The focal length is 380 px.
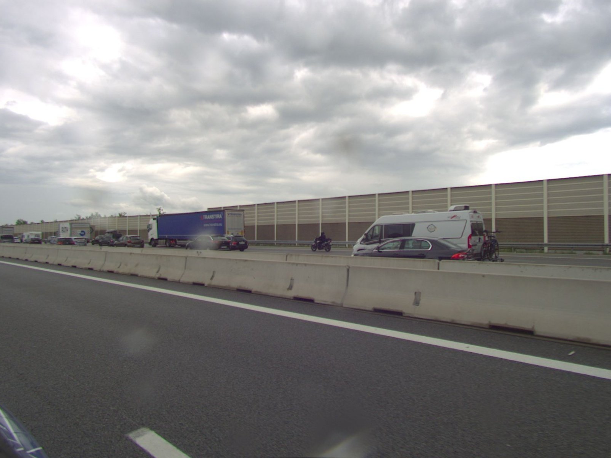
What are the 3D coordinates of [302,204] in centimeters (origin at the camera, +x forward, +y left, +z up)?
(4937, 35, 313)

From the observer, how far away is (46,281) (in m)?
12.6

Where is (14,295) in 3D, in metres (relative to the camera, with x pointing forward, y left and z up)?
(9.62, 7.36, -1.64)

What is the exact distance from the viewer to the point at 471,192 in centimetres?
3557

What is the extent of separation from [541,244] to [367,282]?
91.5 ft

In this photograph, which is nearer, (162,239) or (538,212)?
(538,212)

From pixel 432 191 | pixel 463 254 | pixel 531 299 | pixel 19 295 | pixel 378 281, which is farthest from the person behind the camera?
pixel 432 191

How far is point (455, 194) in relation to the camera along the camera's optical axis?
120 feet

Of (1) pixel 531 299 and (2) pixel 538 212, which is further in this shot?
(2) pixel 538 212

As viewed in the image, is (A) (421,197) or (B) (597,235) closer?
(B) (597,235)

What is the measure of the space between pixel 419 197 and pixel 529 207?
9878mm

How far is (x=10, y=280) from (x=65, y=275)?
69.9 inches

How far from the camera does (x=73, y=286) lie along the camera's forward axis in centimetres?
1124

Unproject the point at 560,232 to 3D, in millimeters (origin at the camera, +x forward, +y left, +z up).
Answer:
(30660, -20539, -242)

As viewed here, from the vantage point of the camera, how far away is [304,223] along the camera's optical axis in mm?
49110

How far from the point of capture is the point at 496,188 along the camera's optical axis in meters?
34.1

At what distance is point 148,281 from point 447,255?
9.81 metres

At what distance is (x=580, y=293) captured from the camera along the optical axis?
5.11 metres

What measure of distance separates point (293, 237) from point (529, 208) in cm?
2725

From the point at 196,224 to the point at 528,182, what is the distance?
3264 centimetres

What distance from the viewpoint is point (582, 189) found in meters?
29.8

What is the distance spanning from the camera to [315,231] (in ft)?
156

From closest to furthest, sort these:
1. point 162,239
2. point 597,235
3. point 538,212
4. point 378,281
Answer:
point 378,281 < point 597,235 < point 538,212 < point 162,239
